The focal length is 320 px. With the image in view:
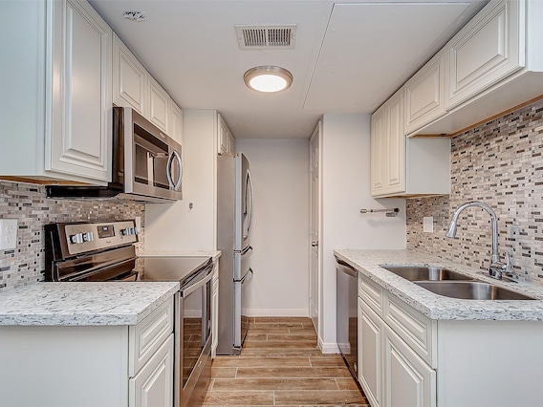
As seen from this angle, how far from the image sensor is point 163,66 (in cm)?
199

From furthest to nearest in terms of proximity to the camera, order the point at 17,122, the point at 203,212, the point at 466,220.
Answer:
the point at 203,212 → the point at 466,220 → the point at 17,122

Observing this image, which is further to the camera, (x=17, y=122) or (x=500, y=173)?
(x=500, y=173)

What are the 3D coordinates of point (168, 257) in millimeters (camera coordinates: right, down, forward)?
(-769, 405, 2445)

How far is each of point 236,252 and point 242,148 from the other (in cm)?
158

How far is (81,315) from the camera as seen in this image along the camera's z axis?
109 cm

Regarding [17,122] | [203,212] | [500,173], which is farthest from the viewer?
[203,212]

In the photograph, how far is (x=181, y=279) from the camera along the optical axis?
1.64 meters

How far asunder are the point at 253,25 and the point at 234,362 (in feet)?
8.07

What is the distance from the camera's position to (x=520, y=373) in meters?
1.17

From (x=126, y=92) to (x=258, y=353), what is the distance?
231cm

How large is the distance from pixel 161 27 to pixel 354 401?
2.49 meters

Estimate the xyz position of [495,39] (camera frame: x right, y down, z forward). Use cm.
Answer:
(91, -67, 128)

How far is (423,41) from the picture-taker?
1664 millimetres

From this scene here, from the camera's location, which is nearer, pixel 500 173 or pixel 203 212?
pixel 500 173

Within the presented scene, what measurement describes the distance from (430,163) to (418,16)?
108 centimetres

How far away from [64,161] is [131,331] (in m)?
0.68

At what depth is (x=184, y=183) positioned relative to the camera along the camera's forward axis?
2790 millimetres

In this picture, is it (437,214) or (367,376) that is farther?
(437,214)

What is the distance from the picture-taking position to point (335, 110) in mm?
2789

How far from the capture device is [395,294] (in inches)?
60.0

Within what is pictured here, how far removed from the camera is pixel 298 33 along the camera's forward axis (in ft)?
5.30

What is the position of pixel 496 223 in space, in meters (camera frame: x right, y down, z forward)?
(1.16, 0.10, 1.63)
